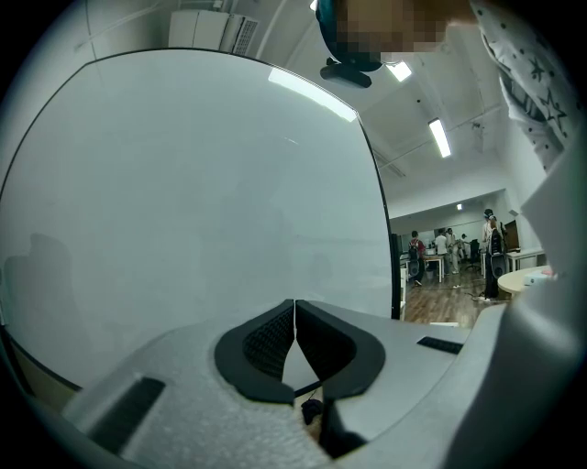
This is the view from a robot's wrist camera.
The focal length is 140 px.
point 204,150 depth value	0.176 m
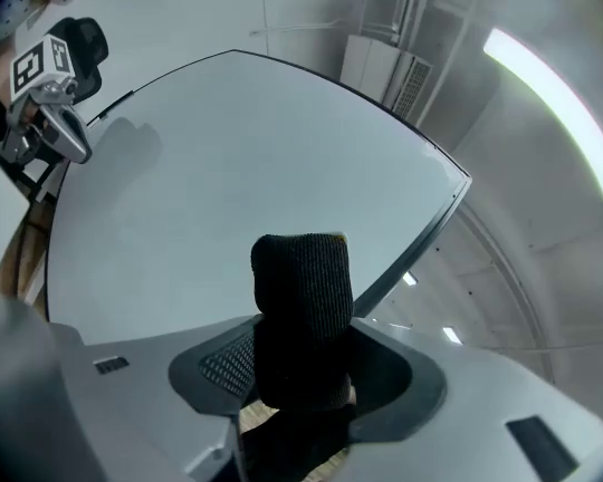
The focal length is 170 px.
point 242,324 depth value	0.081 m
